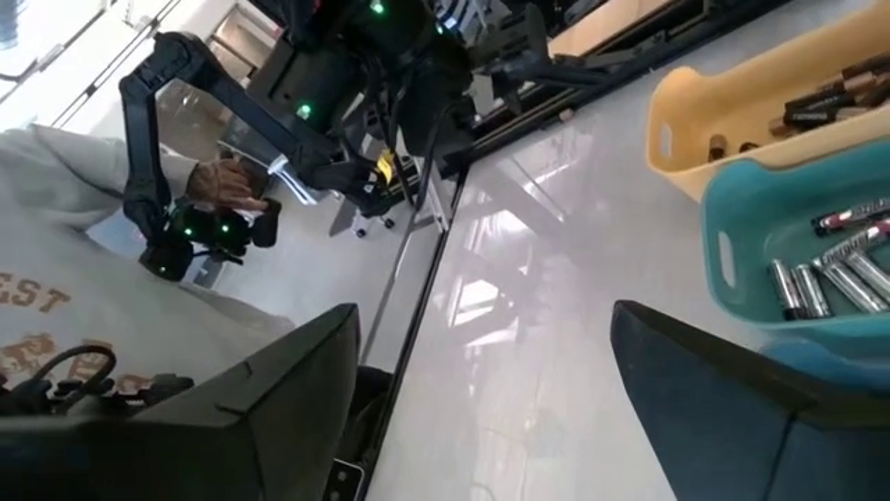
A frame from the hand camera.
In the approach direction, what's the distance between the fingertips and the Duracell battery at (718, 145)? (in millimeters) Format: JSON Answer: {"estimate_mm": 229}
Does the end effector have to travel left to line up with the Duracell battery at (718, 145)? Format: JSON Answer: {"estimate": false}
